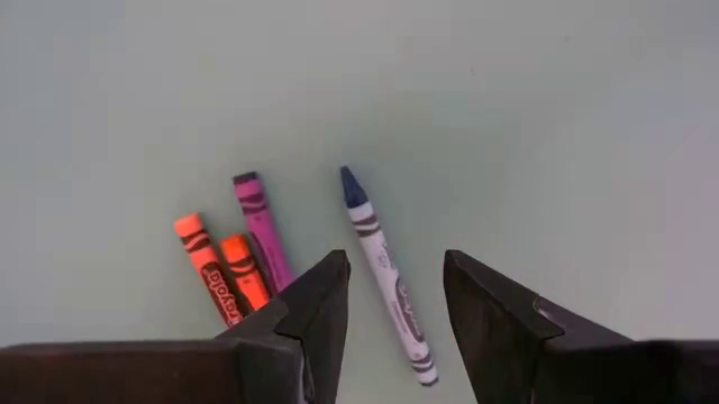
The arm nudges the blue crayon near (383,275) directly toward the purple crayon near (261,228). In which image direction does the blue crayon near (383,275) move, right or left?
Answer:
Left.
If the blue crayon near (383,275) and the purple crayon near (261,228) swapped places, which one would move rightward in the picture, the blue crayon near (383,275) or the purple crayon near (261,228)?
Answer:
The purple crayon.
